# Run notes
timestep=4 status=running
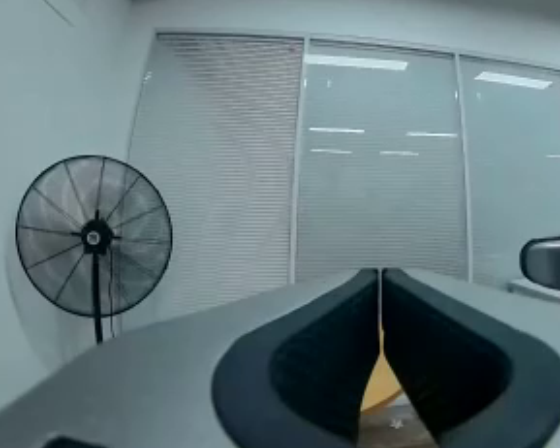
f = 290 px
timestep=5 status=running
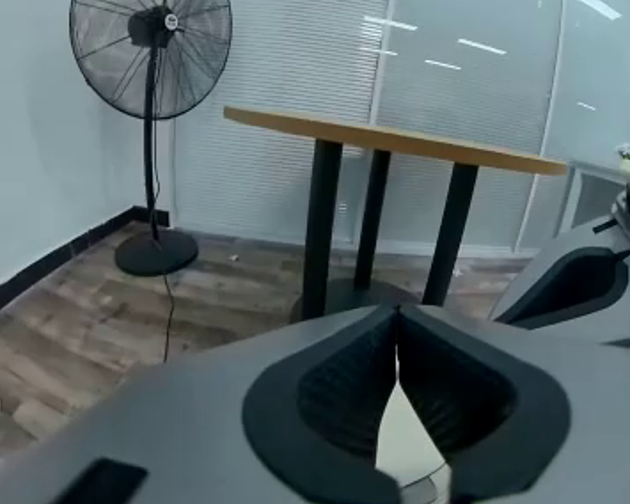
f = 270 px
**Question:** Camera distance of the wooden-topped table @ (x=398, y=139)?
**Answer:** 0.3 m

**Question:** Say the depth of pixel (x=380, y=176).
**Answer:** 1.1 m

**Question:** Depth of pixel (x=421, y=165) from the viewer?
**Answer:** 1.3 m

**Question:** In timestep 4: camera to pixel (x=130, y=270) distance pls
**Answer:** 1.7 m

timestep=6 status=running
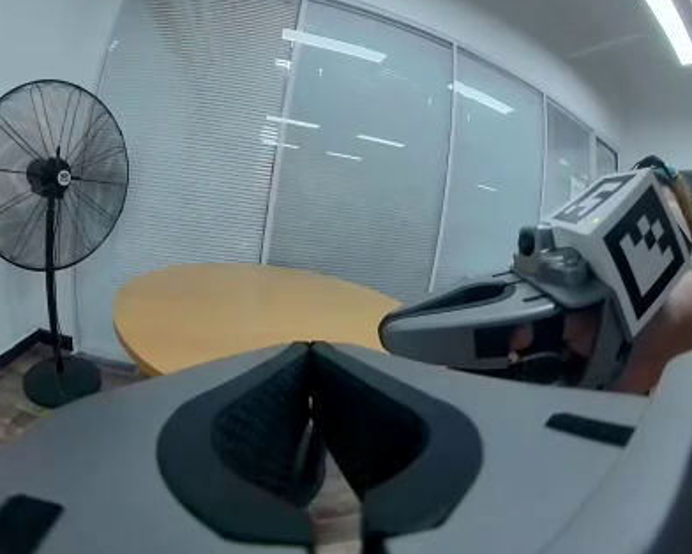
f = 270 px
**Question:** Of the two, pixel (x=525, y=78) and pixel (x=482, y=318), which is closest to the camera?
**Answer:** pixel (x=482, y=318)

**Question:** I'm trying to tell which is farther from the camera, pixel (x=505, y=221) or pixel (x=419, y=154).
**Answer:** pixel (x=505, y=221)

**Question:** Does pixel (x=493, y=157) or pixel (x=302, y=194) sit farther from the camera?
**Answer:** pixel (x=493, y=157)

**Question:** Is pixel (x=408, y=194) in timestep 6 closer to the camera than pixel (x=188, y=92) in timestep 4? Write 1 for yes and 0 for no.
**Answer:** 1

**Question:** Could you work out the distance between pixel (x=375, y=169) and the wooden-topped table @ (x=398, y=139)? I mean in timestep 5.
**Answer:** 0.8 m

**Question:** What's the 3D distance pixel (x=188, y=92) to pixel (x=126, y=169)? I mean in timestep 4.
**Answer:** 0.6 m

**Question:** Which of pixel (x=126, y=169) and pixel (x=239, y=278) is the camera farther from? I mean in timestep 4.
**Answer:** pixel (x=239, y=278)

